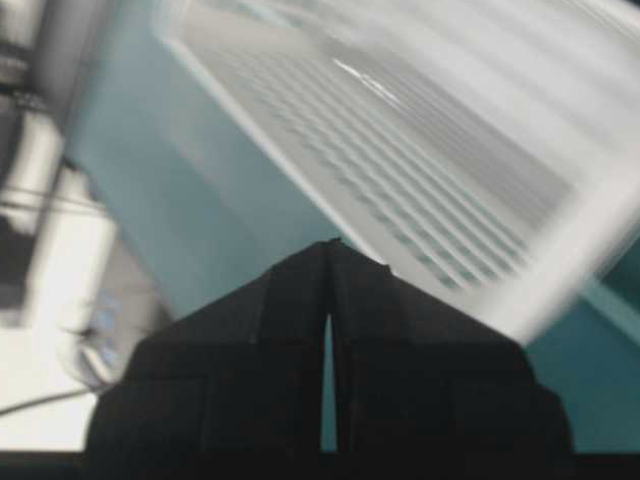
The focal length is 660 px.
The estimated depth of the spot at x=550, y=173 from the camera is 0.36 m.
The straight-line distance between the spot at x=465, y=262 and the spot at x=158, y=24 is 0.43 m.
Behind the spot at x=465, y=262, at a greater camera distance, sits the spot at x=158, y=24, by 0.30 m.
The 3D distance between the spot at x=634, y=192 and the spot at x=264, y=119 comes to 0.20 m.
